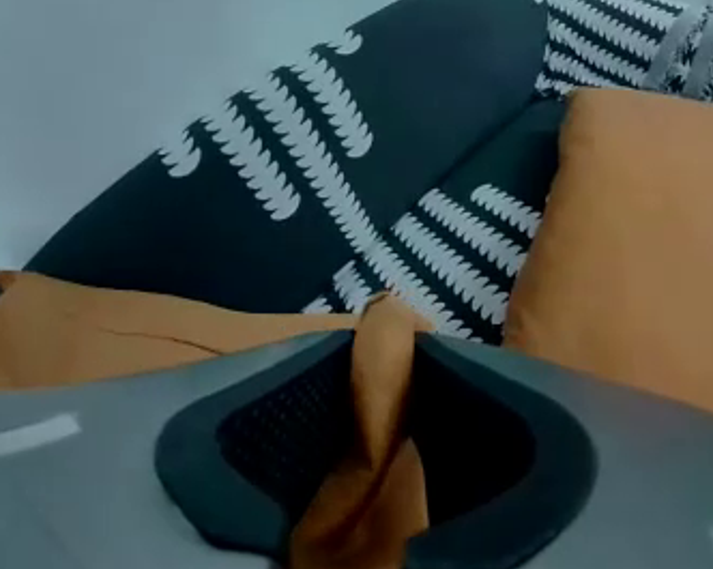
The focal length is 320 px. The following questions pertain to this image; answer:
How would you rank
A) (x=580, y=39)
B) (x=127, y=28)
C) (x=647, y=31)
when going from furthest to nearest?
(x=580, y=39) → (x=647, y=31) → (x=127, y=28)

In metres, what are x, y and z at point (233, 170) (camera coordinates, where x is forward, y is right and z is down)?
(0.366, -0.152, -0.130)

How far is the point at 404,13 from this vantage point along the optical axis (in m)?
0.378

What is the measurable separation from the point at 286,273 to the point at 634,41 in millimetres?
761

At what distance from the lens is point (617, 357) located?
0.239 meters

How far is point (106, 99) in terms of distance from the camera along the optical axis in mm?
296

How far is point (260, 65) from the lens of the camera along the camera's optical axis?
36.7 centimetres

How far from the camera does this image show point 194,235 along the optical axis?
38.4cm

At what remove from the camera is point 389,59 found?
380 millimetres

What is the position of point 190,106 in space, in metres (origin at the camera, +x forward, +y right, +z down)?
(0.354, -0.221, -0.215)

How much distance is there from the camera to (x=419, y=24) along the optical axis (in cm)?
38.1

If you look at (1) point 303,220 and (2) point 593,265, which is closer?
(2) point 593,265

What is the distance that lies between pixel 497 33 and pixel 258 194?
506 millimetres

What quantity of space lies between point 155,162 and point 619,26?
830 millimetres

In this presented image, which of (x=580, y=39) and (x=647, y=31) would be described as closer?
(x=647, y=31)

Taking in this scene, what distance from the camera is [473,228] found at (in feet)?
1.592

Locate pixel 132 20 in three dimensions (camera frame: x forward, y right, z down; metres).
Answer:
(0.252, -0.270, -0.275)

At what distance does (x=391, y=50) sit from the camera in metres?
0.378

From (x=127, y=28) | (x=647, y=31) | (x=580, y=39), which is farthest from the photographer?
(x=580, y=39)

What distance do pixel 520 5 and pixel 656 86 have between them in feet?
1.049

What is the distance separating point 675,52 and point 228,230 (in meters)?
0.808

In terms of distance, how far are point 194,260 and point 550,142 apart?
2.028 ft

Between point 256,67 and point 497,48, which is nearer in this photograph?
point 256,67
